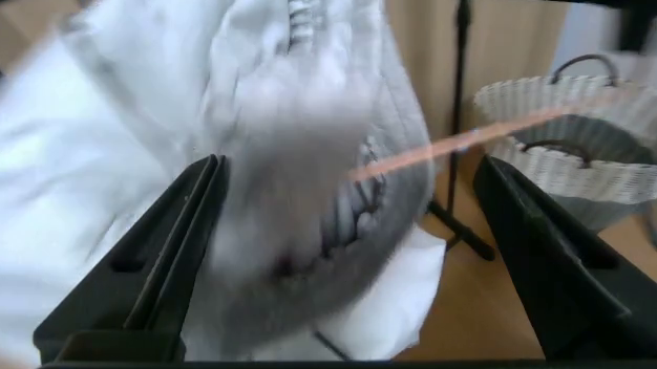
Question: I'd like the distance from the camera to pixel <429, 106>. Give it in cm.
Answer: 110.4 centimeters

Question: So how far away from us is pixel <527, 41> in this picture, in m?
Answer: 1.213 meters

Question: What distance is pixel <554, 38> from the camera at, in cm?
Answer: 128.9 centimeters

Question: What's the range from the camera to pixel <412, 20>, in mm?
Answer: 888 millimeters

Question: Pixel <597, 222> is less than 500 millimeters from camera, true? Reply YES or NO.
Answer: NO

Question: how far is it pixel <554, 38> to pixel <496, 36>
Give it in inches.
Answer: 15.1 inches

